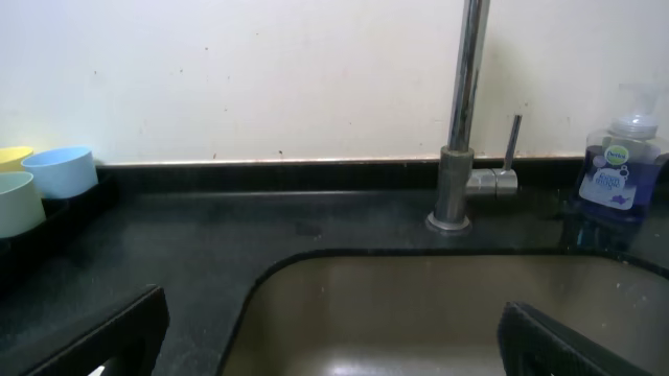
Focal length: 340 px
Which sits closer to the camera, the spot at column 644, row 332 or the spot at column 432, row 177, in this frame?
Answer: the spot at column 644, row 332
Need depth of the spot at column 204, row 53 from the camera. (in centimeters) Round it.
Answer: 44 cm
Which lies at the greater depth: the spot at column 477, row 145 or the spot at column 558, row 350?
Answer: the spot at column 477, row 145
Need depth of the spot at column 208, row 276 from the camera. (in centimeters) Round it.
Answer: 35 cm
